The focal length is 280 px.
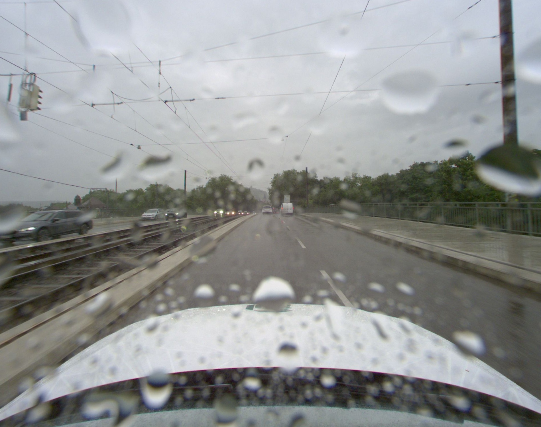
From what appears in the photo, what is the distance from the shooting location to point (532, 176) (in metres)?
32.8

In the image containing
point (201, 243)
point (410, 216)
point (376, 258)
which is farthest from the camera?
point (410, 216)

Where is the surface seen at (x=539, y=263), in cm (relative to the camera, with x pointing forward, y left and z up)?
(597, -560, -101)

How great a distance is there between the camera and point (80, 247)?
9.48m

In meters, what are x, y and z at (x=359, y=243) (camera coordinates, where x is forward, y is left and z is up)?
(10.30, -3.25, -1.08)

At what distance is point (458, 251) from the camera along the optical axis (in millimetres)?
7478

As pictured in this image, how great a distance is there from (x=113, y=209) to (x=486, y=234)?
38538mm

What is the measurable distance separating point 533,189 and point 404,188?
29694 mm

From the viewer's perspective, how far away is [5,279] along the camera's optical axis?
18.3 feet

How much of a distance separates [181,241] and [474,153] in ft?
180

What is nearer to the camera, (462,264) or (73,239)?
(462,264)

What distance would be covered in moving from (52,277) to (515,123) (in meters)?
15.4

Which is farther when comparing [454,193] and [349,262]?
[454,193]

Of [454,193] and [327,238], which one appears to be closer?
[327,238]

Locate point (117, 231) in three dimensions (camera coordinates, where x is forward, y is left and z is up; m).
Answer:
(14.51, 8.11, -0.94)

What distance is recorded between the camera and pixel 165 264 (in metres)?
6.18

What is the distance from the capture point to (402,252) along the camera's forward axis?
340 inches

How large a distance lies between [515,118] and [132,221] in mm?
33385

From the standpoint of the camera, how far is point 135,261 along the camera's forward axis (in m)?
7.07

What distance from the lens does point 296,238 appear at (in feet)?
38.1

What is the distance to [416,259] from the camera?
7512 mm

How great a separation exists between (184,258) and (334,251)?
444cm

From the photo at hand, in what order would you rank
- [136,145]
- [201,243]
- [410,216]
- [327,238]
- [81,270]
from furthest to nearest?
[136,145] → [410,216] → [327,238] → [201,243] → [81,270]
